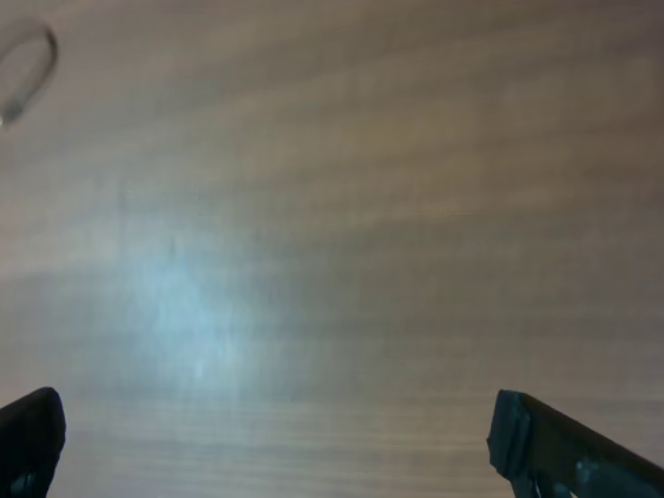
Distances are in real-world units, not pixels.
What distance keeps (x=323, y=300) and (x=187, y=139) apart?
21.5cm

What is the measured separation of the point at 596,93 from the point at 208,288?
12.65 inches

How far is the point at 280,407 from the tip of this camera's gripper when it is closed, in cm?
24.6

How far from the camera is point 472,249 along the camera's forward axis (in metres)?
0.319

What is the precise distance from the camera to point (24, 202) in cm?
47.0

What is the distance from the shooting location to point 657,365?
0.273m

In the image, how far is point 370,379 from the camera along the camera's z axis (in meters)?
0.313

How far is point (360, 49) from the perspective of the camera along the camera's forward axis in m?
0.395

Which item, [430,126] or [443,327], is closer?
[443,327]

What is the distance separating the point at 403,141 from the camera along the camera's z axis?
1.173 feet

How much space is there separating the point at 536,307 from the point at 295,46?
0.304 metres

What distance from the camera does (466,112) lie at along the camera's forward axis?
1.146 feet

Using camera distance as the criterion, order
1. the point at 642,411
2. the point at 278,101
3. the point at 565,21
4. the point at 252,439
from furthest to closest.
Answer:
1. the point at 278,101
2. the point at 565,21
3. the point at 252,439
4. the point at 642,411

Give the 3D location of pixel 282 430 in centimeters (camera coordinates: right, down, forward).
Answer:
(-3.6, 13.0, 31.9)

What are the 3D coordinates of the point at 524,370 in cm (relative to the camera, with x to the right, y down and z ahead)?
(11.8, 7.5, 29.0)

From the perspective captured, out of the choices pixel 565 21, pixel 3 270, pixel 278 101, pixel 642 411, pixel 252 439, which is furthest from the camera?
pixel 3 270

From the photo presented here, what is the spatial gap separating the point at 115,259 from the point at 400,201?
26.8 centimetres

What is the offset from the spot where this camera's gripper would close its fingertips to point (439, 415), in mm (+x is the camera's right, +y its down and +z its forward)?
(78, 72, 201)

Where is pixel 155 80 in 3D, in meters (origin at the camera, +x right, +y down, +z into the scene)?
(-0.189, -0.180, 0.461)

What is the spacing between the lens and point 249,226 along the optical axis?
14.79 inches

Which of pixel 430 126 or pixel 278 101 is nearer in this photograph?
pixel 430 126

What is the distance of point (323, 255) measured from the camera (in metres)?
0.350

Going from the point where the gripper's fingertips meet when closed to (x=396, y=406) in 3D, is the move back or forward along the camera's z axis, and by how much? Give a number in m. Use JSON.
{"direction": "forward", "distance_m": 0.210}

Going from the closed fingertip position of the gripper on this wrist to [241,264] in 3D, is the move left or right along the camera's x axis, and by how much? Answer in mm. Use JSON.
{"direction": "left", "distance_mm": 66}

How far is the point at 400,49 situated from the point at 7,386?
0.478 m

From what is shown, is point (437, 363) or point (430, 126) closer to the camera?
point (437, 363)

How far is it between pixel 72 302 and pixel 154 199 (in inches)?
4.99
